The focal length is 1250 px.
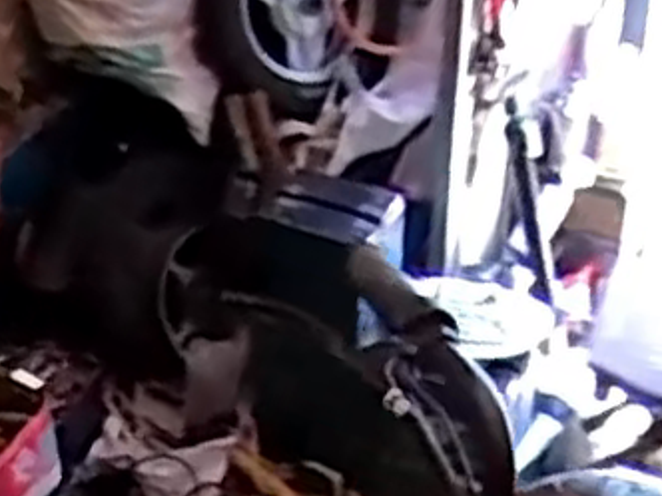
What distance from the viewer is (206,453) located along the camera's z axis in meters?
1.97

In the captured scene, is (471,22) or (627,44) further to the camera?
(627,44)

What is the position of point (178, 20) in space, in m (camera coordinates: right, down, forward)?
(-0.253, -0.376, 2.086)

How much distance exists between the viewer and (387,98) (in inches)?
84.19

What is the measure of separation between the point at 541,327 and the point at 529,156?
16.84 inches

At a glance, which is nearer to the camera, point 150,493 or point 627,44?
point 150,493

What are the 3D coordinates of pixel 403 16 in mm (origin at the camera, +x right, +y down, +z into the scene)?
(126, -402, 2215)

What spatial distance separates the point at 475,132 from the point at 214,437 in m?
0.68

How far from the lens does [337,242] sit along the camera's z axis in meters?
1.82

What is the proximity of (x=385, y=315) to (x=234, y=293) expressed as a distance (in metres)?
1.20

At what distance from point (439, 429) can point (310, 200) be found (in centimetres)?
114.8

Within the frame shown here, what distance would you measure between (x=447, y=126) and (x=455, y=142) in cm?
4.2

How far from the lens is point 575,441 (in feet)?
6.95

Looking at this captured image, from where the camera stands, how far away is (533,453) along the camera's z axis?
6.780ft

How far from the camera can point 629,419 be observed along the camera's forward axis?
7.064ft

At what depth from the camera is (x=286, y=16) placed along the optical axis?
7.166 feet

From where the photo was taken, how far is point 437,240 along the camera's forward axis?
2171 millimetres

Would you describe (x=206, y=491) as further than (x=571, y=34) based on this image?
No

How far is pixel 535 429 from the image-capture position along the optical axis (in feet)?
6.77

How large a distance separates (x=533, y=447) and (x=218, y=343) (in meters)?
0.56

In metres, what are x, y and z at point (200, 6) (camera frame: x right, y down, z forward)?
(-0.211, -0.387, 2.027)
